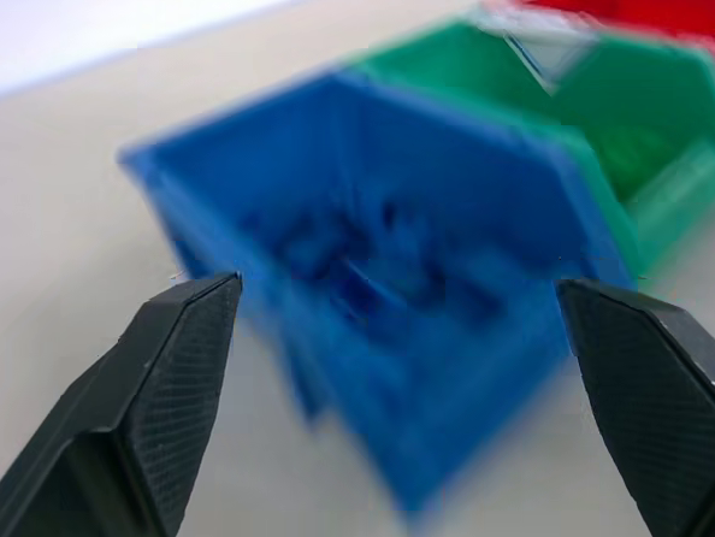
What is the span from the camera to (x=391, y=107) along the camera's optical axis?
0.221m

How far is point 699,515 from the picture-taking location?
2.42 inches

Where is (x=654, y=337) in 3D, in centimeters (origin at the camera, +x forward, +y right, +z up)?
(6.8, 4.4, -1.0)

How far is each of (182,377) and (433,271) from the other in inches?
6.30

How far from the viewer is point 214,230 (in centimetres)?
17.0

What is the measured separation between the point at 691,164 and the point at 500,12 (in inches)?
5.81

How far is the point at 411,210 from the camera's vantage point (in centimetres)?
24.0

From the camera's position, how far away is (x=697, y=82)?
224mm

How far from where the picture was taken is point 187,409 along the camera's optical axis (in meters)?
0.074

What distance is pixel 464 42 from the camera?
10.90 inches

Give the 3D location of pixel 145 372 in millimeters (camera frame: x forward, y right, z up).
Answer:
(63, -28, -14)

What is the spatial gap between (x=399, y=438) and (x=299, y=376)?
5.4cm

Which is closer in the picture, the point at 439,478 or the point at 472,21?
the point at 439,478

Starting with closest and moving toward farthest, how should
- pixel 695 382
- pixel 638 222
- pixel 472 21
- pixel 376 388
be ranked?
pixel 695 382 → pixel 376 388 → pixel 638 222 → pixel 472 21

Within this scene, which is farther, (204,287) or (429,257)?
(429,257)

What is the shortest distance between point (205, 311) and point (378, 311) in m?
0.130

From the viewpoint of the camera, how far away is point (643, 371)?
0.236 feet

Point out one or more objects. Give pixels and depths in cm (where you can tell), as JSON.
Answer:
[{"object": "red plastic bin", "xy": [657, 1]}, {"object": "blue open-topped plastic bin", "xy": [393, 320], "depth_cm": 20.1}]
